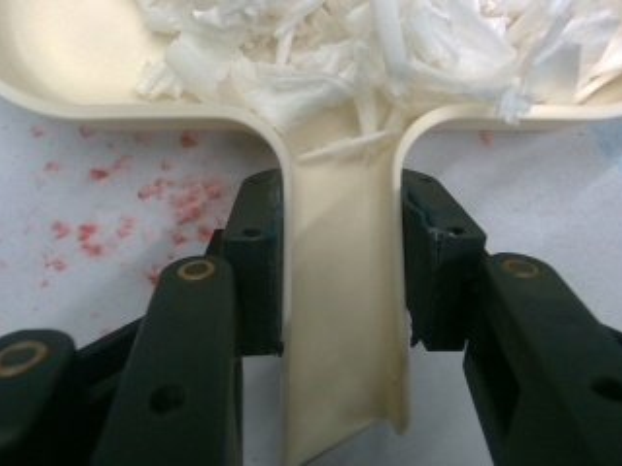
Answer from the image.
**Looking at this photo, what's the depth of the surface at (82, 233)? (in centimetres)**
10.8 centimetres from the camera.

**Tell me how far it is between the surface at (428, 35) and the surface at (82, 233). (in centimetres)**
9.6 centimetres

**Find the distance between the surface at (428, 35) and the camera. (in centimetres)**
9.1 centimetres, roughly.

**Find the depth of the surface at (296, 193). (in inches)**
It's roughly 3.8 inches from the lens.

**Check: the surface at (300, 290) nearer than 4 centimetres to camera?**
nope

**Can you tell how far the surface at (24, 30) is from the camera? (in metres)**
Depth: 0.098 metres.

